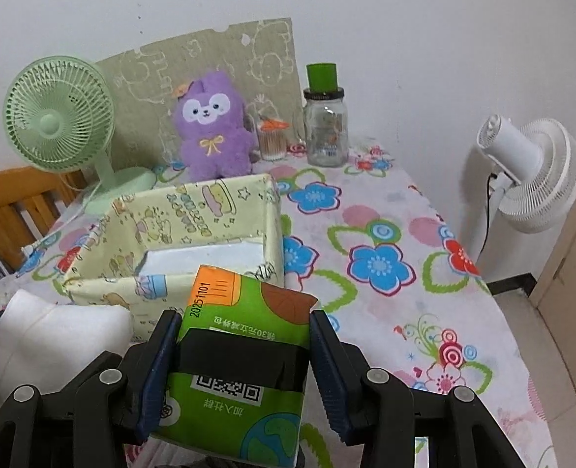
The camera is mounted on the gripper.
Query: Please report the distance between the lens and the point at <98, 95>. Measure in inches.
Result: 14.6 in.
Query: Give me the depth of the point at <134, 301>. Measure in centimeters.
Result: 22.2 cm.
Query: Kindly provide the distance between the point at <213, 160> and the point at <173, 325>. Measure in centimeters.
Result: 46.0 cm.
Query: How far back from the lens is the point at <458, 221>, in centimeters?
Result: 83.4 cm.
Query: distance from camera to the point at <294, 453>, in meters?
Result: 0.084 m.
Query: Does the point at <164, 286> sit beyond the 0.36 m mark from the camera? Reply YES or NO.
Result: NO.
